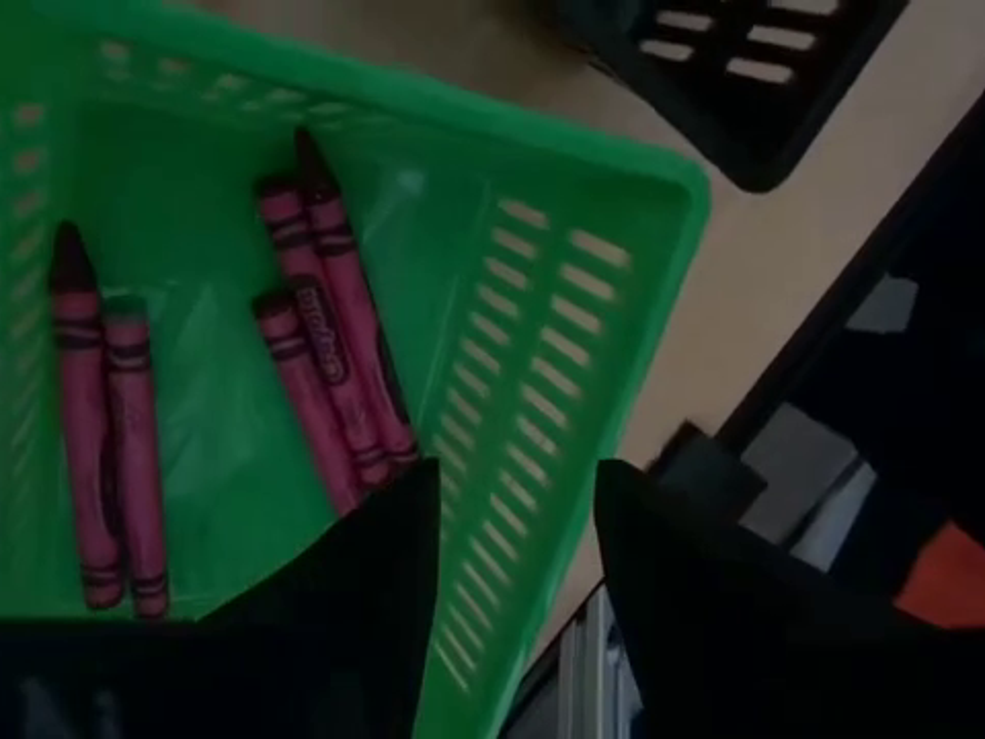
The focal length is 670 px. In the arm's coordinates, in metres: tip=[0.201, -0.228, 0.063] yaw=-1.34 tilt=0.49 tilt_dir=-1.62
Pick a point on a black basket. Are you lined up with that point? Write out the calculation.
Black basket: at (741, 68)
Where the gripper would land: (391, 352)
Error right in the picture ≈ 0.071 m
Error up in the picture ≈ 0.060 m
Picture right, in the arm's axes = (cos(yaw), sin(yaw)) = (cos(-1.34), sin(-1.34)) = (0.229, -0.973)
Picture up, in the arm's axes = (-sin(yaw), cos(yaw)) = (0.973, 0.229)
Move = error right × picture right + error up × picture up = 0.071 × (0.229, -0.973) + 0.060 × (0.973, 0.229) = (0.075, -0.055) m
New position = tip + move = (0.201, -0.228) + (0.075, -0.055) = (0.276, -0.283) m
Distance to move = √(0.075² + (-0.055)²) = 0.093 m
Lined up (within 0.02 m)? 0.093 ≥ 0.02, so no
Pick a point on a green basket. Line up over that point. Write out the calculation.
Green basket: at (103, 113)
Where the gripper would land: (391, 352)
Error right in the picture ≈ -0.049 m
Error up in the picture ≈ 0.055 m
Picture right, in the arm's axes = (cos(yaw), sin(yaw)) = (cos(-1.34), sin(-1.34)) = (0.229, -0.973)
Picture up, in the arm's axes = (-sin(yaw), cos(yaw)) = (0.973, 0.229)
Move = error right × picture right + error up × picture up = -0.049 × (0.229, -0.973) + 0.055 × (0.973, 0.229) = (0.042, 0.060) m
New position = tip + move = (0.201, -0.228) + (0.042, 0.060) = (0.243, -0.168) m
Distance to move = √(0.042² + 0.060²) = 0.073 m
Lined up to begin with (within 0.02 m)? 0.073 ≥ 0.02, so no
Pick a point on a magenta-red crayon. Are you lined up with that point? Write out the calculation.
Magenta-red crayon: at (273, 306)
Where the gripper would land: (391, 352)
Error right in the picture ≈ -0.025 m
Error up in the picture ≈ 0.015 m
Picture right, in the arm's axes = (cos(yaw), sin(yaw)) = (cos(-1.34), sin(-1.34)) = (0.229, -0.973)
Picture up, in the arm's axes = (-sin(yaw), cos(yaw)) = (0.973, 0.229)
Move = error right × picture right + error up × picture up = -0.025 × (0.229, -0.973) + 0.015 × (0.973, 0.229) = (0.009, 0.028) m
New position = tip + move = (0.201, -0.228) + (0.009, 0.028) = (0.210, -0.200) m
Distance to move = √(0.009² + 0.028²) = 0.029 m
Lined up (within 0.02 m)? 0.029 ≥ 0.02, so no
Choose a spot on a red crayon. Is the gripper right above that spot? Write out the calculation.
Red crayon: at (72, 280)
Where the gripper would land: (391, 352)
Error right in the picture ≈ -0.061 m
Error up in the picture ≈ 0.027 m
Picture right, in the arm's axes = (cos(yaw), sin(yaw)) = (cos(-1.34), sin(-1.34)) = (0.229, -0.973)
Picture up, in the arm's axes = (-sin(yaw), cos(yaw)) = (0.973, 0.229)
Move = error right × picture right + error up × picture up = -0.061 × (0.229, -0.973) + 0.027 × (0.973, 0.229) = (0.012, 0.066) m
New position = tip + move = (0.201, -0.228) + (0.012, 0.066) = (0.213, -0.162) m
Distance to move = √(0.012² + 0.066²) = 0.067 m
Lined up (within 0.02 m)? 0.067 ≥ 0.02, so no
